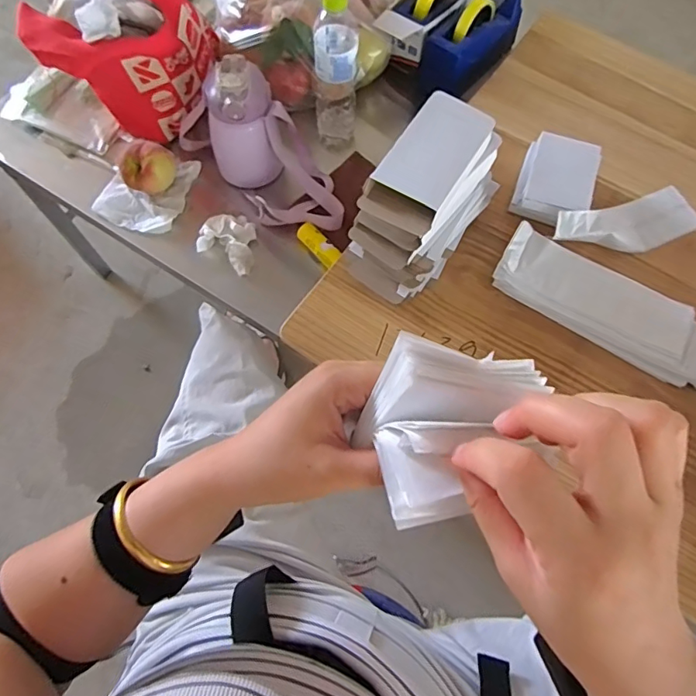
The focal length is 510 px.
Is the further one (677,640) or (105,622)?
(105,622)

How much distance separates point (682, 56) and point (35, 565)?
194.9 cm

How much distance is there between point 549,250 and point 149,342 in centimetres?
94.5

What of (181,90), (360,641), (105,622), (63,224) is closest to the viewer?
(105,622)

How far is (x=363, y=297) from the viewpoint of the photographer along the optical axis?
0.679 m

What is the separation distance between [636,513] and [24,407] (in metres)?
1.344

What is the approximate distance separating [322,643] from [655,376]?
51.8cm

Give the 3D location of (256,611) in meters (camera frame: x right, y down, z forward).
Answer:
(-0.076, 0.218, 0.420)

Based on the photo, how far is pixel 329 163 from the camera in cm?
88.8

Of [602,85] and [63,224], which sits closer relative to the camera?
[602,85]

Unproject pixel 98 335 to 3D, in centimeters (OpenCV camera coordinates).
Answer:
(-61.5, -3.0, 125.0)

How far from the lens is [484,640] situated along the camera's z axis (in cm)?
53.3

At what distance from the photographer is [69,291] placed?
4.264 feet

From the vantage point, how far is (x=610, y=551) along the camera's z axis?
18.1 cm

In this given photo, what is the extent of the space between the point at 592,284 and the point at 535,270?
2.89 inches

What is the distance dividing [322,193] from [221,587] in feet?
1.806

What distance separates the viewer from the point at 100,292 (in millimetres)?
1274

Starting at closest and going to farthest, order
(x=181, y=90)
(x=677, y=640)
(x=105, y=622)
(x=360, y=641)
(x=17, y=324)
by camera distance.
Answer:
1. (x=677, y=640)
2. (x=105, y=622)
3. (x=360, y=641)
4. (x=181, y=90)
5. (x=17, y=324)

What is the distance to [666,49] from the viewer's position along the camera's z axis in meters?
1.506

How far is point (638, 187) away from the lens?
2.505ft

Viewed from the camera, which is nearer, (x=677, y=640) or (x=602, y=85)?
(x=677, y=640)

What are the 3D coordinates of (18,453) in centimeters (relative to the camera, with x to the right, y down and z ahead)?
(-76.3, 24.5, 117.3)

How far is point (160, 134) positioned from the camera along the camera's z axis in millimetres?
831
